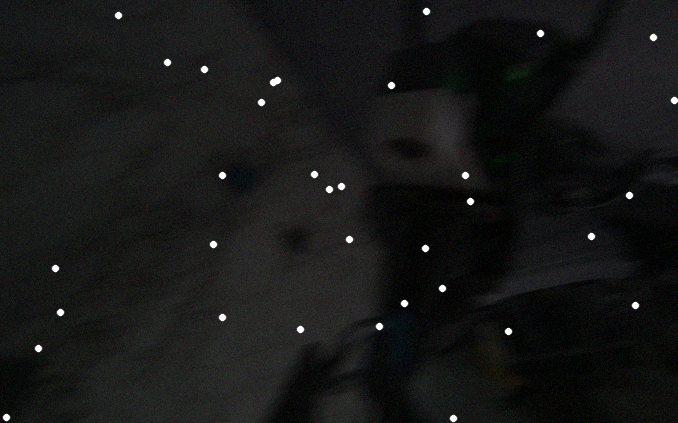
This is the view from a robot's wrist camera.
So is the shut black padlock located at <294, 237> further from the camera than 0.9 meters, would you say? Nope.
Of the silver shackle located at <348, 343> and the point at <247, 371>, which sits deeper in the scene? point at <247, 371>
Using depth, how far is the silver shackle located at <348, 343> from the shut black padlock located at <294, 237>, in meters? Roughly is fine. 0.28
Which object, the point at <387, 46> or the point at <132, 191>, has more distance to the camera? point at <387, 46>
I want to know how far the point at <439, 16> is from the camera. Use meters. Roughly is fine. 0.51
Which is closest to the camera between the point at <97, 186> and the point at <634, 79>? point at <97, 186>
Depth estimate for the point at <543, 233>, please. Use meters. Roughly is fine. 0.65
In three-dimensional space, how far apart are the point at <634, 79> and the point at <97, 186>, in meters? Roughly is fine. 0.84
